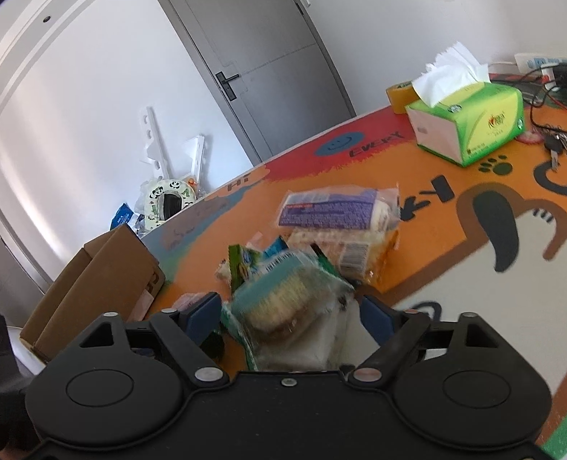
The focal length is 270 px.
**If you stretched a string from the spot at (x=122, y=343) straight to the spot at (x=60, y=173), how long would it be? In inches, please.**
101.6 inches

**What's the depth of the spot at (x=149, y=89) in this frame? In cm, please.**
159.3 centimetres

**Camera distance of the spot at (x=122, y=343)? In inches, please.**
2.6 inches

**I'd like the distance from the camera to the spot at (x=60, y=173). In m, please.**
1.719 metres

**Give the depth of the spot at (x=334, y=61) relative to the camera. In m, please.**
1.641 metres

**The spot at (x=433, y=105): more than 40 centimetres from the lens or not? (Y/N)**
N

